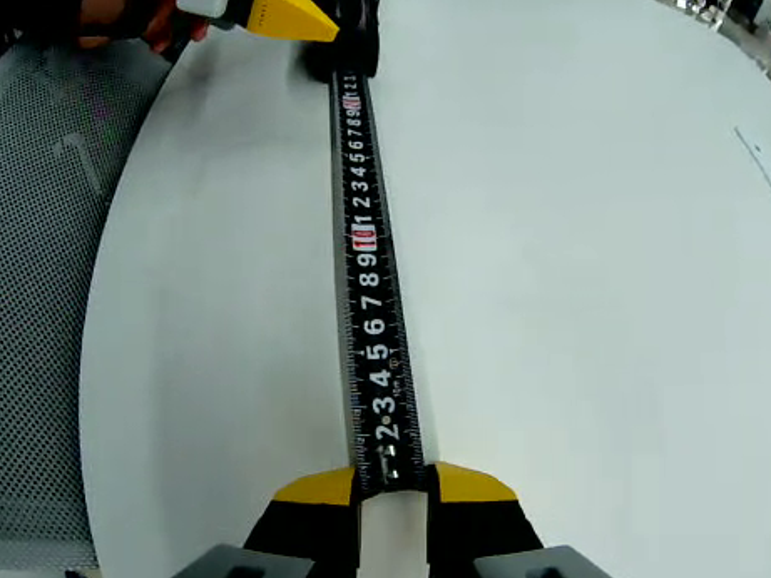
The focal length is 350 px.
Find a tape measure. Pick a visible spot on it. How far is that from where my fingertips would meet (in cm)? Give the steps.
Where the fingertips would meet: at (405, 452), depth: about 12.5 cm
Tape measure: at (378, 380), depth: about 11.7 cm
Ahead = object depth - fingertip depth = 11.7 - 12.5 = -0.8 cm
Right of the fingertips: about -1.0 cm
Down from the fingertips: about -3.2 cm
Straight-line distance = sqrt(ahead^2 + right^2 + down^2) = sqrt((-0.8)^2 + (-1.0)^2 + (-3.2)^2) = 3.4 cm
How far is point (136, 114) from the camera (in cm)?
23.7
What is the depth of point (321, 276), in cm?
15.8
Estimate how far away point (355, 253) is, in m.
0.135
